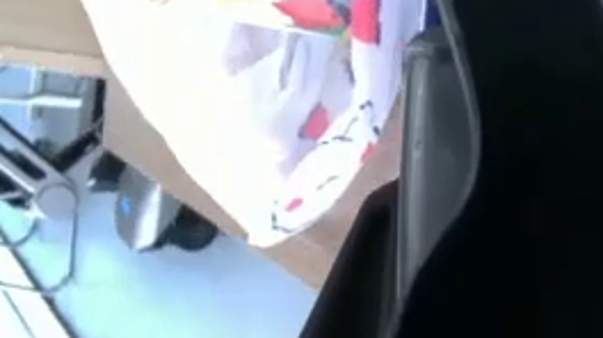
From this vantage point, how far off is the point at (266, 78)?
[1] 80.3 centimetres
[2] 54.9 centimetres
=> [2] 54.9 centimetres
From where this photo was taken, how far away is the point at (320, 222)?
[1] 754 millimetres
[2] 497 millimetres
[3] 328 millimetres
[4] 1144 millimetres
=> [2] 497 millimetres
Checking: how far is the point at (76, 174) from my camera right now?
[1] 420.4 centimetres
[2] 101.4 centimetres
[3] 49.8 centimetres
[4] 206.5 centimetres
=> [4] 206.5 centimetres
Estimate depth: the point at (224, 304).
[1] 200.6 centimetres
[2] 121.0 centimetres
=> [1] 200.6 centimetres
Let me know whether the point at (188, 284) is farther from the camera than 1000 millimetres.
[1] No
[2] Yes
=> [2] Yes
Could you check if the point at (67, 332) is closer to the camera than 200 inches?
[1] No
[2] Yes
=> [2] Yes
